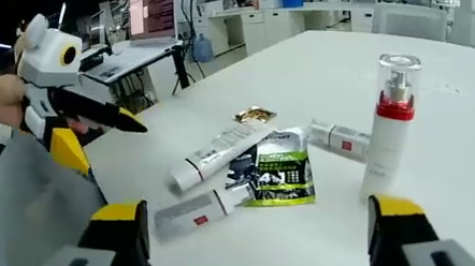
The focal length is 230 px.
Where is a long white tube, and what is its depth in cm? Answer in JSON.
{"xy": [220, 152], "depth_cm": 31.8}
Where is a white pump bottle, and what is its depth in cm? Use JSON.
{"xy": [389, 131], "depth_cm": 17.5}
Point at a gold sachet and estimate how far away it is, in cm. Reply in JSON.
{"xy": [256, 114], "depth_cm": 45.3}
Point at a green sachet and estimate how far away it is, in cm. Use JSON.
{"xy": [282, 175], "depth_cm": 29.0}
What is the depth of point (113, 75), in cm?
47.4
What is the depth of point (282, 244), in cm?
20.0
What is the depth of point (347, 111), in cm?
41.2
